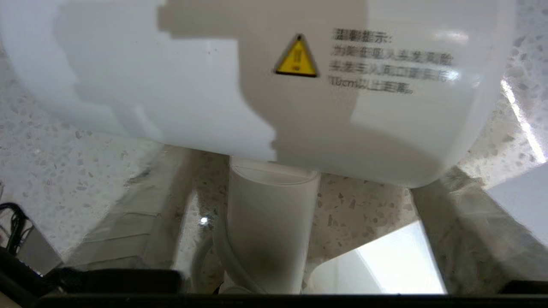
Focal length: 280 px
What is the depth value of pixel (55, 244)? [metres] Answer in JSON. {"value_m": 0.178}
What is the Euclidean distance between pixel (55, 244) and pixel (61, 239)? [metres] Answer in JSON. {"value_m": 0.006}
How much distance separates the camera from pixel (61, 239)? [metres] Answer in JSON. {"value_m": 0.176}
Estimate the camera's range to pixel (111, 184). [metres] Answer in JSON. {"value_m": 0.162}
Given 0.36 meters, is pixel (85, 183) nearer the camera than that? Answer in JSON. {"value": true}
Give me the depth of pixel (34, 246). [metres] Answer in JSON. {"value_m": 0.177}
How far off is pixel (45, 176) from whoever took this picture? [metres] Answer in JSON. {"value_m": 0.166}
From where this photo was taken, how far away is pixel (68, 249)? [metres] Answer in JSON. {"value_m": 0.178}
